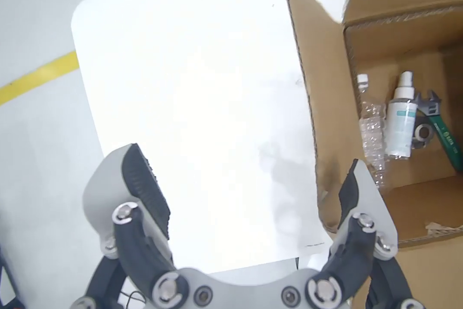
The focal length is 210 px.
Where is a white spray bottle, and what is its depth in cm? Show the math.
Pixel: (400, 120)
Opposite edges: (387, 112), (415, 116)
Apparent span = √((415 − 387)² + (116 − 112)²) = 28 px
Real span ≈ 4.1 cm
Depth = focal length × real span / apparent span = 210 × 4.1 / 28 = 30.7 cm
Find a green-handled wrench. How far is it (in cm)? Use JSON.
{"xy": [444, 136], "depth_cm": 32.7}
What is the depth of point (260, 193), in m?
0.38
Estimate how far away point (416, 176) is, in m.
0.35
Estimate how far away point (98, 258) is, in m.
1.08
